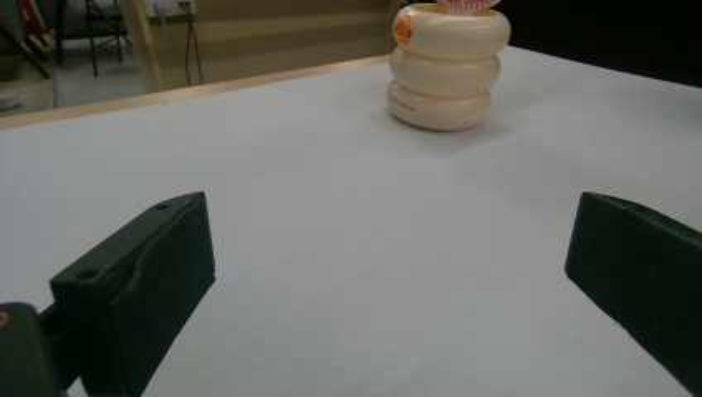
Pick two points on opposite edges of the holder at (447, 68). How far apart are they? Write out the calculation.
Real size: about 9.7 cm
Opposite edges: (389, 60), (498, 71)
Apparent size = sqrt((498 - 389)^2 + (71 - 60)^2) = 110 px
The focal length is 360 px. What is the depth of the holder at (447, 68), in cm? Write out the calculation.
Depth = focal length * real size / apparent size = 360 * 9.7 / 110 = 31.7 cm
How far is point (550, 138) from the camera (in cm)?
33.7
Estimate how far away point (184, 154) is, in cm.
28.9
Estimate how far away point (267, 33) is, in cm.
148.1
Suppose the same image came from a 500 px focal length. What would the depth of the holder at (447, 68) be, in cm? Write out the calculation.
Depth = focal length * real size / apparent size = 500 * 9.7 / 110 = 44.1 cm
